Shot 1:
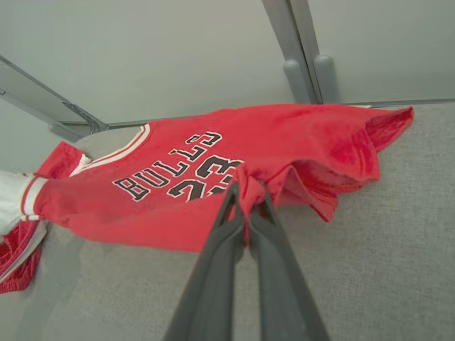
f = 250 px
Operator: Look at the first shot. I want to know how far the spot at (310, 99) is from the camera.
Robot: Roughly 62.5 cm
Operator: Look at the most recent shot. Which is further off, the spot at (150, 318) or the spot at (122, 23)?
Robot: The spot at (122, 23)
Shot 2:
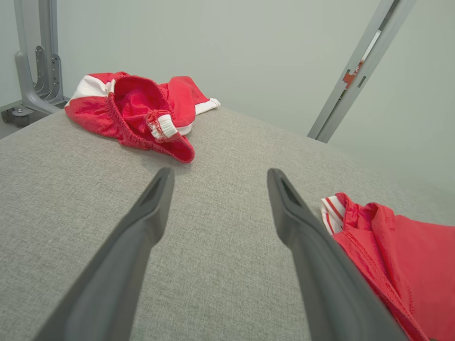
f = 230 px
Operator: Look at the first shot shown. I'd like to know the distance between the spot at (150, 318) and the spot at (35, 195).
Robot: Roughly 18.3 cm
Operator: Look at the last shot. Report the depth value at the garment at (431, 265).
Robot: Roughly 24.7 cm
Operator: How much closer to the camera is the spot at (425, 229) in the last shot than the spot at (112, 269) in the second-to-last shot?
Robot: 6.9 cm
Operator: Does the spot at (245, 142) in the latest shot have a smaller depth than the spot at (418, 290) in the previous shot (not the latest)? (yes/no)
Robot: No
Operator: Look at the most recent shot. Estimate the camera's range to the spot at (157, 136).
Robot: Roughly 23.7 cm
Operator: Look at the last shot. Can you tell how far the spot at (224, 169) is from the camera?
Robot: Roughly 30.4 cm
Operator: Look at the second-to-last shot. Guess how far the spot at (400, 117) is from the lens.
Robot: Roughly 25.1 cm
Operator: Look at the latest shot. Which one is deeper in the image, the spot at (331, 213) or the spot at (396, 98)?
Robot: The spot at (396, 98)
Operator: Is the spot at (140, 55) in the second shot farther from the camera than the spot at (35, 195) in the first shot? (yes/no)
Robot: Yes
